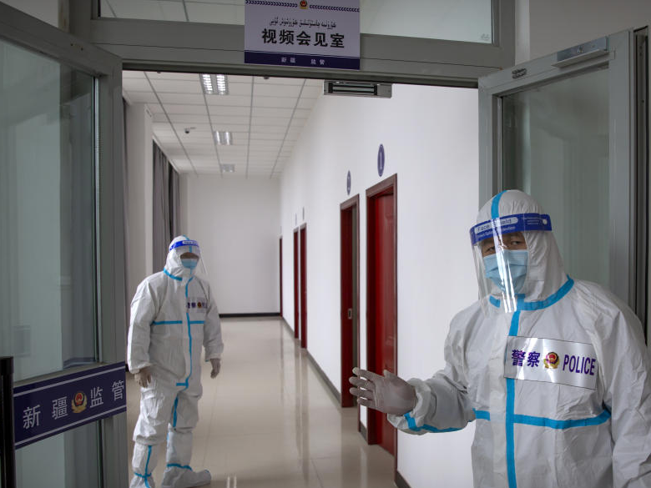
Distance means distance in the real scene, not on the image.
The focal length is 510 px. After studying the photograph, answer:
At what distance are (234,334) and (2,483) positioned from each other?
368 inches

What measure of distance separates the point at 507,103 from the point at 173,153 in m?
8.94

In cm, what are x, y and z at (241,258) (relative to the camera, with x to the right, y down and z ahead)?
(-213, 36, 1305)

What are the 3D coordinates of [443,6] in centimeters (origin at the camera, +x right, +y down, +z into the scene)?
(48, -97, 211)

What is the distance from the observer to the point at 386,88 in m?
1.99

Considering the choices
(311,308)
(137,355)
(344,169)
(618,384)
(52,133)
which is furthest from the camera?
(311,308)

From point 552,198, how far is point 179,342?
2.53 meters

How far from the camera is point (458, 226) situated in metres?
2.53

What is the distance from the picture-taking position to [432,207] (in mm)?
2882

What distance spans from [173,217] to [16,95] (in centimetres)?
937

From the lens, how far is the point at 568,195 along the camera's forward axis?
6.24 ft

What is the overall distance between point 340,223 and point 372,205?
994 mm

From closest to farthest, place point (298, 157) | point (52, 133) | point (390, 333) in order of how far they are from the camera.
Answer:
1. point (52, 133)
2. point (390, 333)
3. point (298, 157)

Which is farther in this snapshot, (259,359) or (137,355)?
(259,359)

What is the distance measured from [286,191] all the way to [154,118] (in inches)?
156

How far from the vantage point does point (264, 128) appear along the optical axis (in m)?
7.98

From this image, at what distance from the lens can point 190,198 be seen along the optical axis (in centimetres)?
1277

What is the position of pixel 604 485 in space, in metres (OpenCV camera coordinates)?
(0.70, 0.61, 1.29)

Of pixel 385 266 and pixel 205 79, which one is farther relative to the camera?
pixel 205 79

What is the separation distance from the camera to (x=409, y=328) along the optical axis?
3326mm

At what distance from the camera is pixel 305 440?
14.2 feet

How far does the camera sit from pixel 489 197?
192 cm
